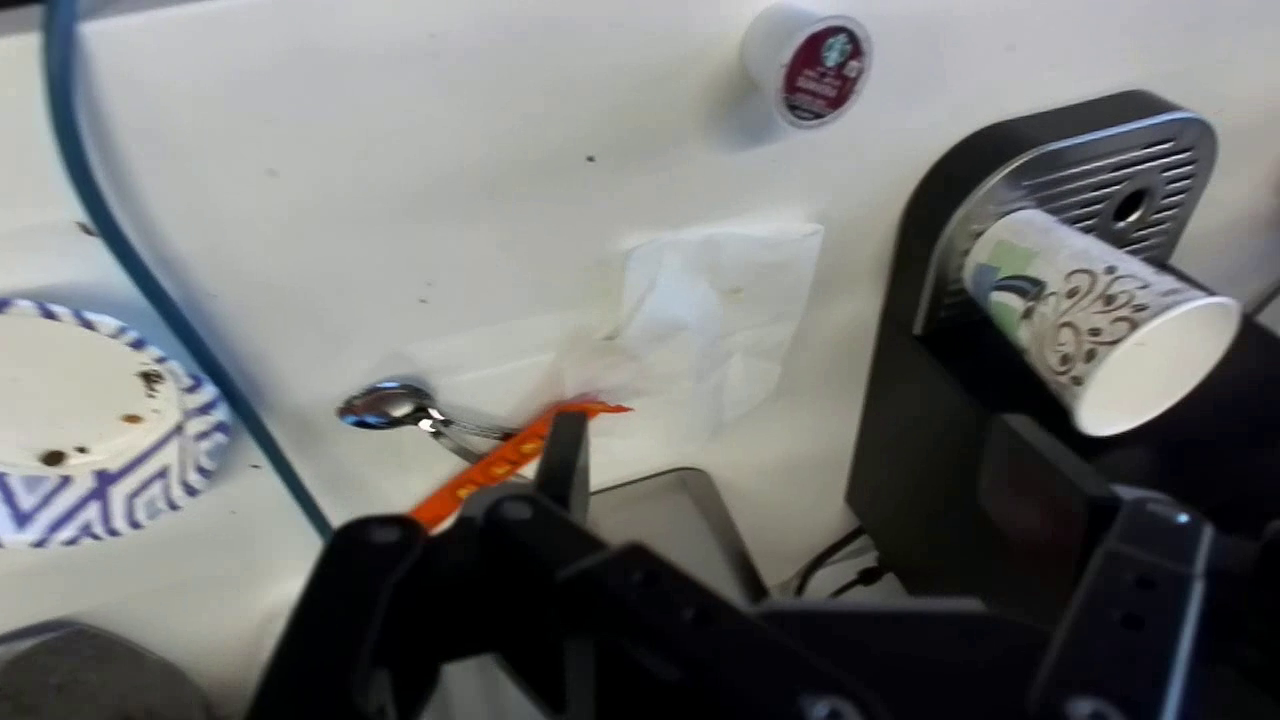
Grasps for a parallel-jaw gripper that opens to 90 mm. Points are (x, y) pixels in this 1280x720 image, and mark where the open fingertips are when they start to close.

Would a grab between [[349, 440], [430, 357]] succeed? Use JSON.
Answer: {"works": true}

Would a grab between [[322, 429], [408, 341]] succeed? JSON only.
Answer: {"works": false, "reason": "slips"}

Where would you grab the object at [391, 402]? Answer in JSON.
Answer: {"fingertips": [[380, 436], [437, 378]]}

